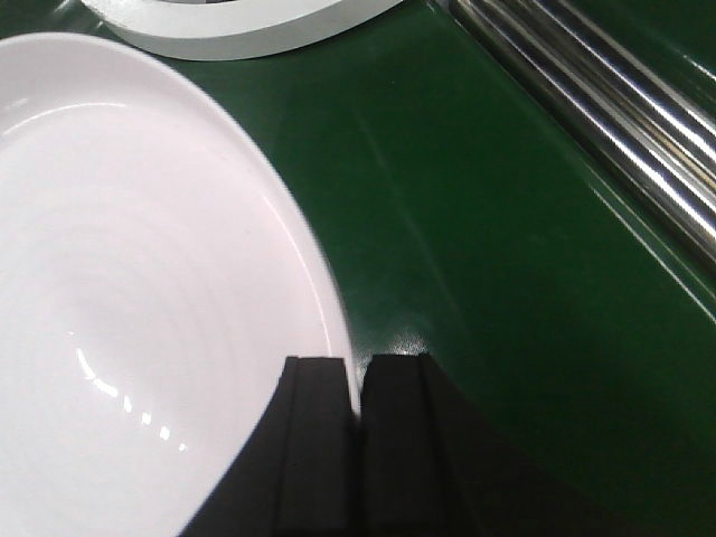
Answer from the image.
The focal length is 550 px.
Input: The pink plate at pixel (x=134, y=291) is how far from the camera, in mm? Format: JSON
Output: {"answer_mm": 168}
Input: Please compare point (x=159, y=395) and point (x=572, y=288) and say which is nearer to the camera. Format: JSON
Output: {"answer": "point (x=159, y=395)"}
Input: Determine whether the belt at pixel (x=482, y=224) is positioned at a distance of less than 900 mm from the camera. Format: JSON
Output: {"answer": true}
